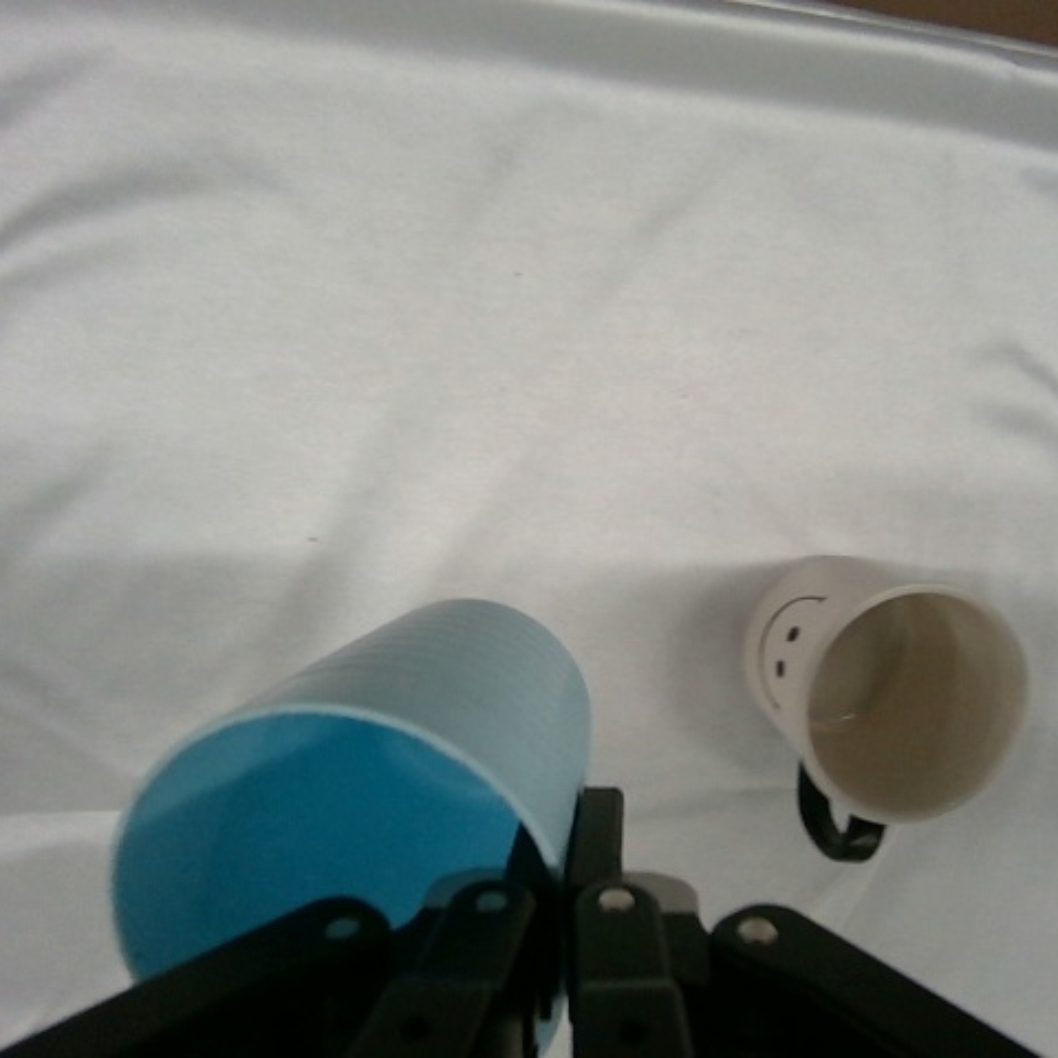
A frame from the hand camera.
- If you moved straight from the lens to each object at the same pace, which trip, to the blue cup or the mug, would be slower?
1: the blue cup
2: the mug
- 2
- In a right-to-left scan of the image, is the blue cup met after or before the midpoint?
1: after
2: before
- 1
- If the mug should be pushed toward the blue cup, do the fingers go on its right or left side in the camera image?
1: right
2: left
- 1
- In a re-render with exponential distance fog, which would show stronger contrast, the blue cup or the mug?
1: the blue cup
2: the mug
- 1
